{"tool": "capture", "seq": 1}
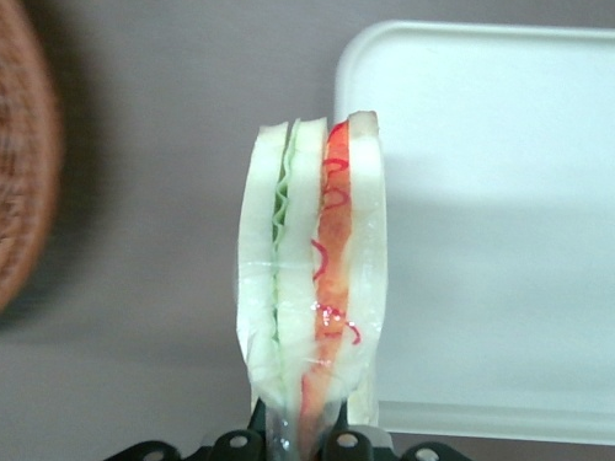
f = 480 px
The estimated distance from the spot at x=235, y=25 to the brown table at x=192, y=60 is 3.3 centimetres.
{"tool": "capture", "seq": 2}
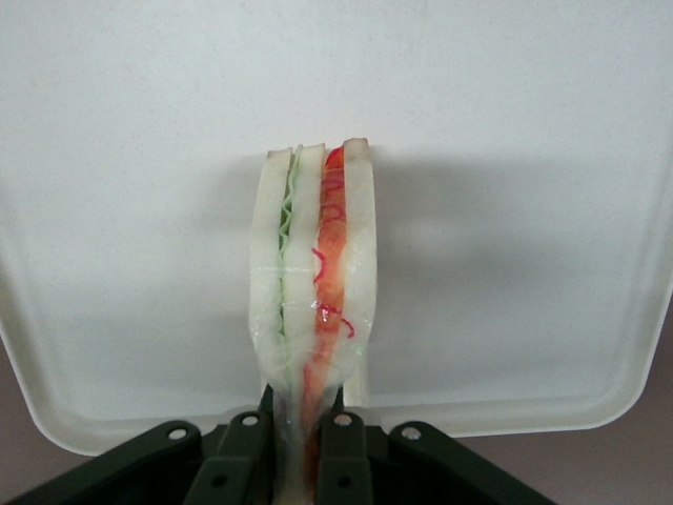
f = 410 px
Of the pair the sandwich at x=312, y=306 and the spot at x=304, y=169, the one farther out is the spot at x=304, y=169.
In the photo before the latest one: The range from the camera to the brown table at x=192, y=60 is 29.2 centimetres.
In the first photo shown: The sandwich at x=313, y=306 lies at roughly 13.0 centimetres from the camera.
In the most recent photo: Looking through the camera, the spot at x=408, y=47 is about 18.9 centimetres away.
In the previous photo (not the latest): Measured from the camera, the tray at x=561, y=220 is 28.7 centimetres away.
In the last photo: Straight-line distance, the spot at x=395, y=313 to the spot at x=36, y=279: 20.2 centimetres.
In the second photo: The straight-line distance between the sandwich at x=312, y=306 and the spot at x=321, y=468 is 5.3 centimetres.
